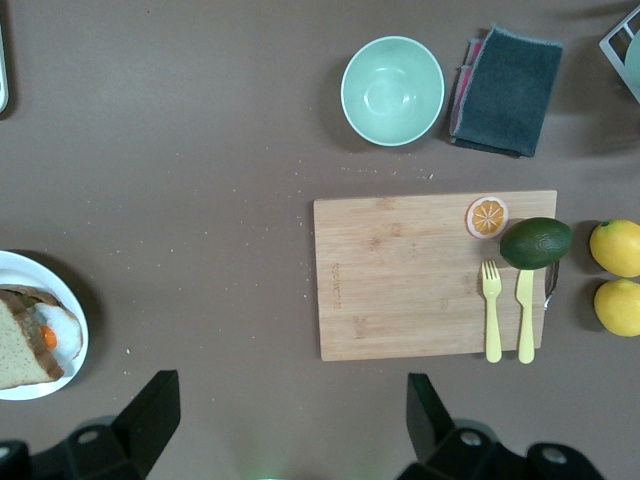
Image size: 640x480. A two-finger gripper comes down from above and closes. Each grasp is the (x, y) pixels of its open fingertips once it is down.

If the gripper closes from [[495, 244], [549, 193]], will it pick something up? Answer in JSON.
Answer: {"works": false, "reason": "slips"}

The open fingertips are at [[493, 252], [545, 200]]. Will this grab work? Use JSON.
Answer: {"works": false, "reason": "slips"}

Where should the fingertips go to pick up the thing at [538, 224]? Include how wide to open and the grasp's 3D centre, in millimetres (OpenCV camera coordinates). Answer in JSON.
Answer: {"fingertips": [[528, 211], [540, 270]], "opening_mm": 82, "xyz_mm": [270, 0, 491]}

